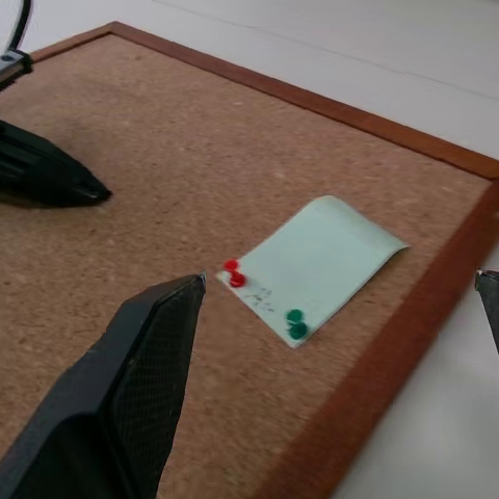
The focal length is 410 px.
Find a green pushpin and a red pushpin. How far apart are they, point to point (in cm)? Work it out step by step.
Green pushpin: at (296, 325), depth ≈ 15.9 cm
Red pushpin: at (234, 272), depth ≈ 17.6 cm
Offset across the image ≈ 3.3 cm
Depth offset = 17.6 − 15.9 = 1.7 cm
Distance = √(offset across the image² + depth offset²) = √(3.3² + 1.7²) = 3.7 cm
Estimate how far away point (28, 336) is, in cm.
16.5
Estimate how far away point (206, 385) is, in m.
0.148
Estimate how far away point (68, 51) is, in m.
0.352
